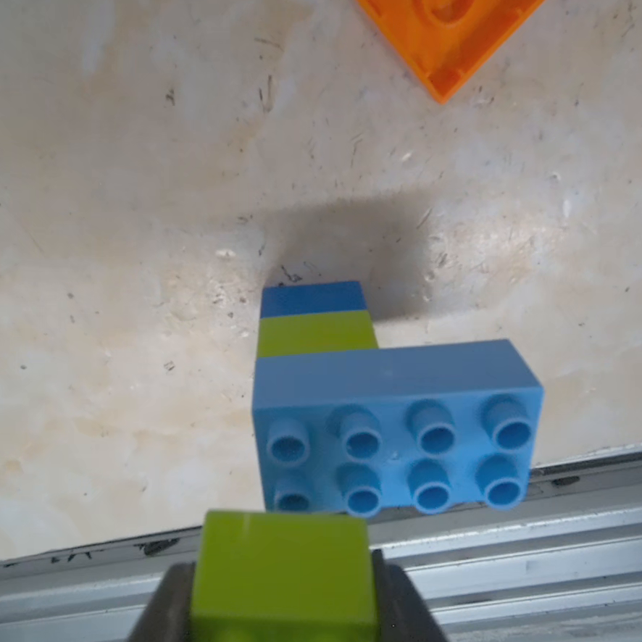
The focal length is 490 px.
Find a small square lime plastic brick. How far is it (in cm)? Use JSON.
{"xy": [285, 618], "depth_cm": 7.9}
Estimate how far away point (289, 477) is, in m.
0.111
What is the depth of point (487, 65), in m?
0.124
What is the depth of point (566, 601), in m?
0.211
